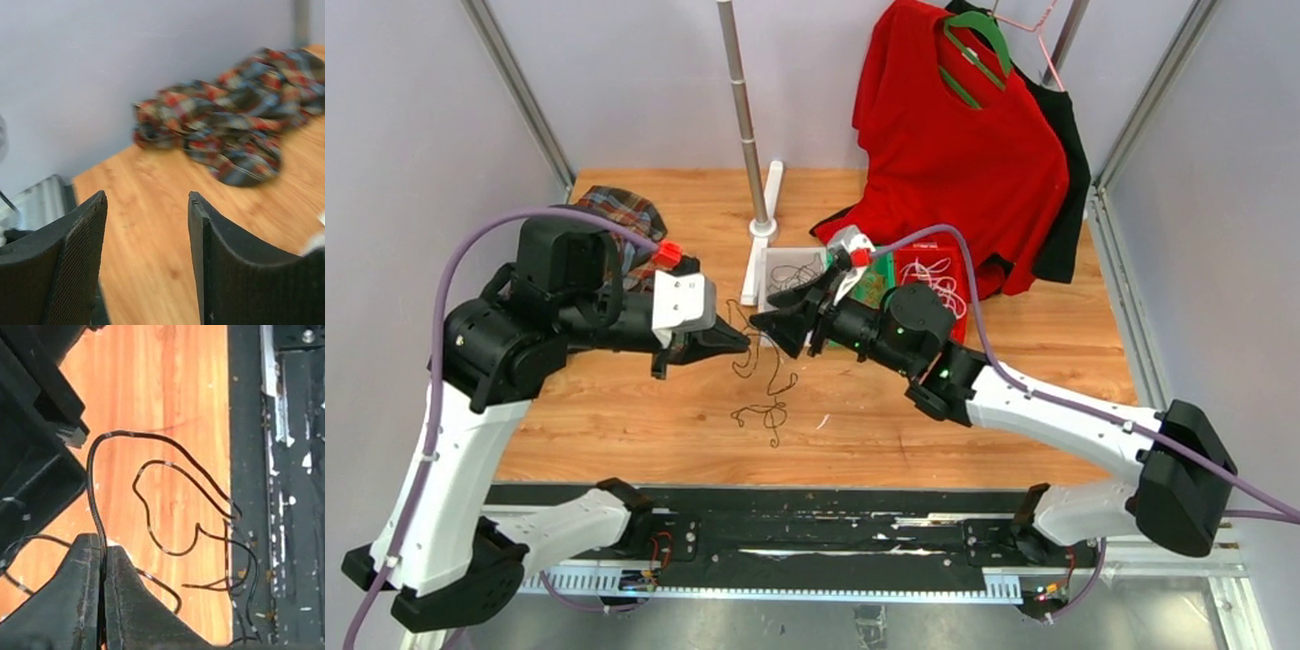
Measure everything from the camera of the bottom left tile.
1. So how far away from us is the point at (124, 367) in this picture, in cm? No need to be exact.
The depth is 61 centimetres.
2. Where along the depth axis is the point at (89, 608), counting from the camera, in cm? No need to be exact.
The camera is 10 centimetres from the point at (89, 608).
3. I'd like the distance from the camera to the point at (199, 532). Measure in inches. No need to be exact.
21 inches, roughly.
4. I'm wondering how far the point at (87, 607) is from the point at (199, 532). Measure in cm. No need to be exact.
Straight line: 45 centimetres.
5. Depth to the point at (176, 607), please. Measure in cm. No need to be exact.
Around 52 centimetres.
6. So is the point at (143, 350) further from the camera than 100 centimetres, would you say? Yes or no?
no
